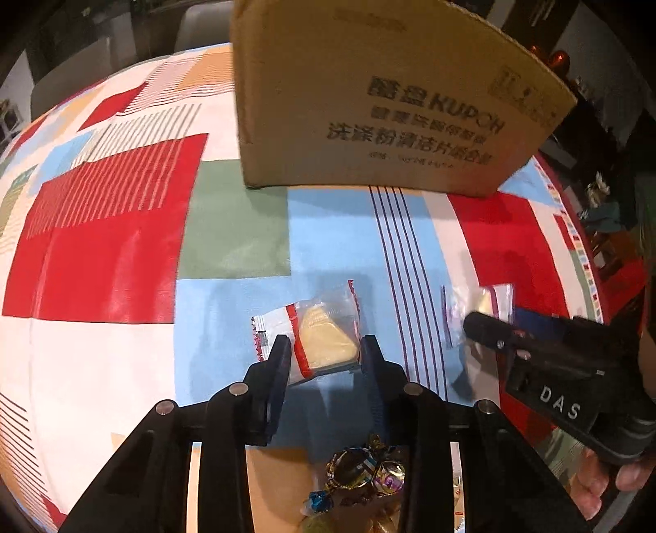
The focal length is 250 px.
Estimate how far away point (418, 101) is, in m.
0.11
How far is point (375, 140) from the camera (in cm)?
13.7
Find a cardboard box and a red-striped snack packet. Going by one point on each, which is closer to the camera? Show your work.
Cardboard box: at (397, 93), depth ≈ 10.2 cm
Red-striped snack packet: at (322, 326), depth ≈ 12.5 cm
Depths: 10.2 < 12.5
Answer: cardboard box
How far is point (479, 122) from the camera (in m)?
0.12
